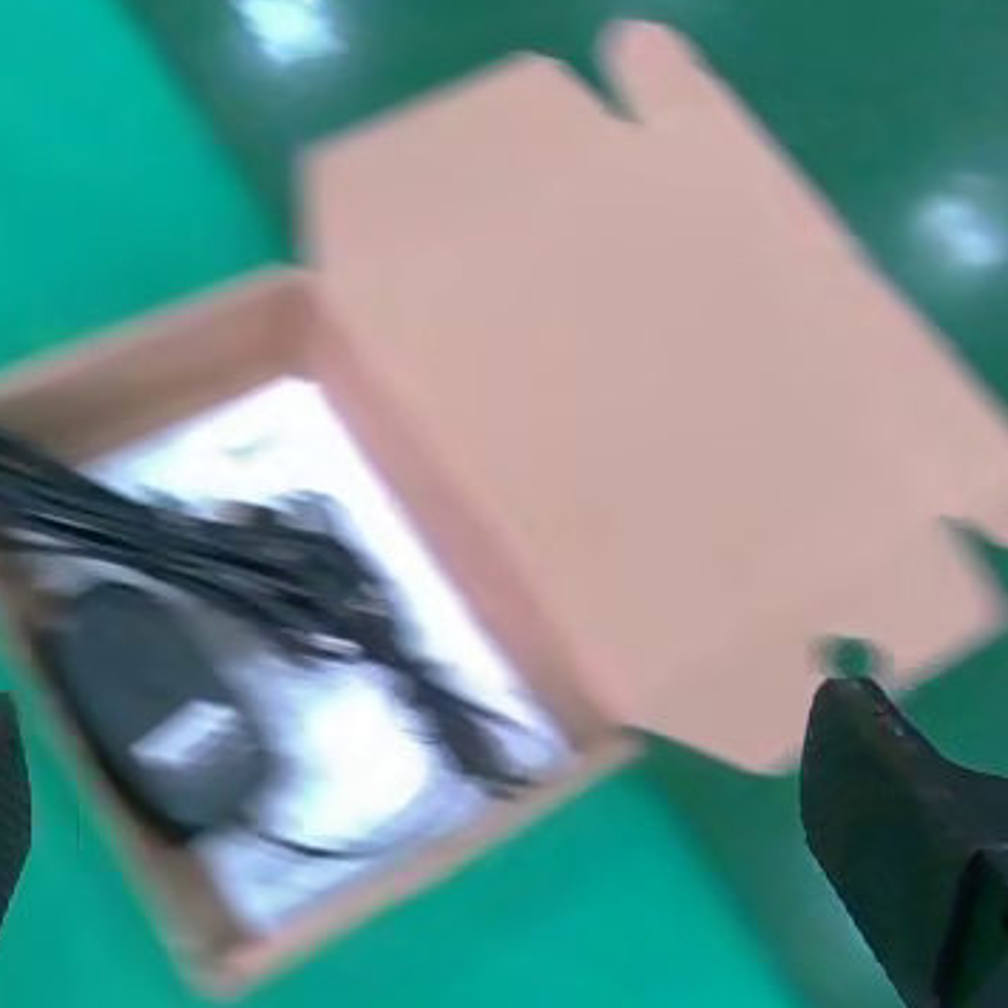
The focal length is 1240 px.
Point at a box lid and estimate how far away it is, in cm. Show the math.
Position in the image: (722, 444)
Edge pixels: (418, 103), (913, 681)
Apparent size = √((913 - 418)² + (681 - 103)²) = 761 px
True size ≈ 33.4 cm
Distance = focal length × true size / apparent size = 1240 × 33.4 / 761 = 54.4 cm
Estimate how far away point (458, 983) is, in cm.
39.4
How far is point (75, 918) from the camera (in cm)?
38.7
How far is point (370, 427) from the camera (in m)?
0.465
